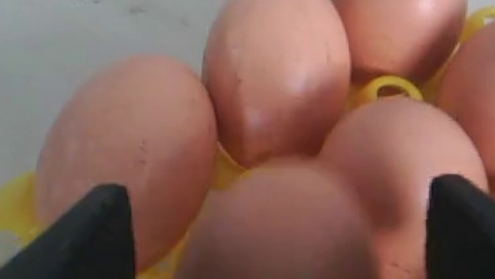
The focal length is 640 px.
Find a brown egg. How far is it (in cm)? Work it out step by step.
Location: (138, 129)
Endpoints: (59, 115), (206, 189)
Apparent span = sqrt((206 - 59)**2 + (189 - 115)**2) = 165 px
Physical span ~ 4.1 cm
Distance = focal length * physical span / apparent span = 640 * 4.1 / 165 = 15.9 cm
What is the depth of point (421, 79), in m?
0.189
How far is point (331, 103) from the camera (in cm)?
17.1
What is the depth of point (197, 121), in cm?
16.1
